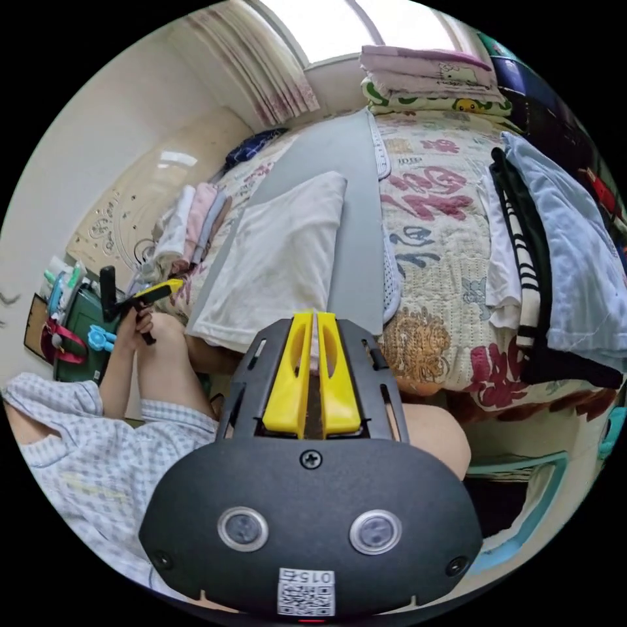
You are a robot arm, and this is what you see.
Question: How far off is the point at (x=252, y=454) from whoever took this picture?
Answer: 4.5 cm

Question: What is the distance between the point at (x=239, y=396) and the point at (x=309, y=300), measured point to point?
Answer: 24.1 cm

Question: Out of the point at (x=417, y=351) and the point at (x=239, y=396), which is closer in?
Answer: The point at (x=239, y=396)

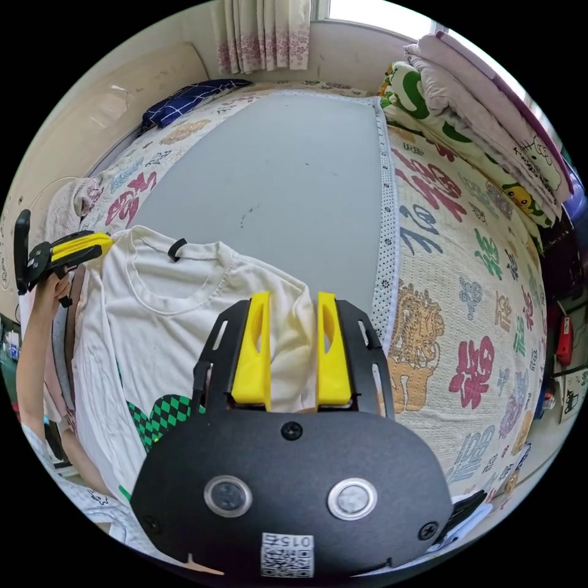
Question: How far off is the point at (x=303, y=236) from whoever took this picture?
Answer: 24.7 cm

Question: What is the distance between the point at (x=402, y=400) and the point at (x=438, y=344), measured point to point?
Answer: 10.7 cm

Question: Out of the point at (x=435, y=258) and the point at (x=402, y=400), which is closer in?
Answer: The point at (x=402, y=400)

